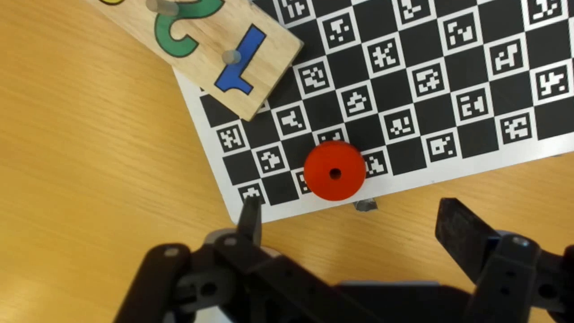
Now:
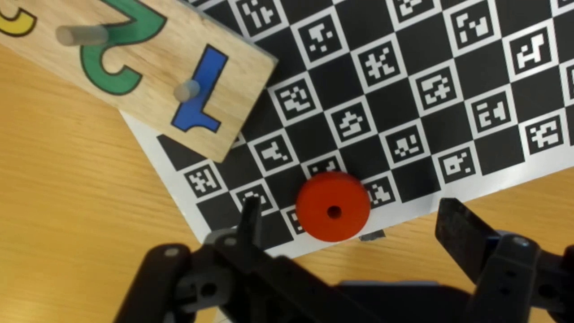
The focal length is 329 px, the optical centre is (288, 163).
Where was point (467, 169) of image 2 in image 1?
[450, 152]
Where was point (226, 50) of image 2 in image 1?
[265, 30]
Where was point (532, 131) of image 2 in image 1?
[506, 124]
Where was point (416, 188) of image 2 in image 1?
[406, 164]
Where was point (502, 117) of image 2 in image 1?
[481, 110]
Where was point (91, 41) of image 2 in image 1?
[167, 12]
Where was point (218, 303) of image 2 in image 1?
on the gripper
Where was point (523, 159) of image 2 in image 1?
[497, 148]
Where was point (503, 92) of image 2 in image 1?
[482, 88]
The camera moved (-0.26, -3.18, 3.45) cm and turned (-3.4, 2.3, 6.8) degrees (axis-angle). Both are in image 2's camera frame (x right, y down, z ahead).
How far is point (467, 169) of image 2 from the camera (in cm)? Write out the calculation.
Same point in image 1: (450, 152)
Lens distortion: small
Without the rotation = (450, 152) rotated by (3.4, -2.3, -6.8) degrees = (431, 115)
Parallax in y = 115 - 169 = -54 px
Pixels from centre = 115 - 163 = -48 px
Depth = (focal length * move down - pixels from centre * move ahead) / parallax = (329 * (-3.18) - (-48) * 3.45) / (-54) = (-1046.22 - (-165.6)) / (-54) = -880.62 / (-54) = 16.3 cm
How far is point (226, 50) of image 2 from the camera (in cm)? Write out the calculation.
Same point in image 1: (265, 30)
Lens distortion: small
Without the rotation = (265, 30) rotated by (3.4, -2.3, -6.8) degrees = (234, 11)
Parallax in y = 11 - 50 = -39 px
Pixels from centre = 11 - 163 = -152 px
Depth = (focal length * move down - pixels from centre * move ahead) / parallax = (329 * (-3.18) - (-152) * 3.45) / (-39) = (-1046.22 - (-524.4)) / (-39) = -521.82 / (-39) = 13.4 cm
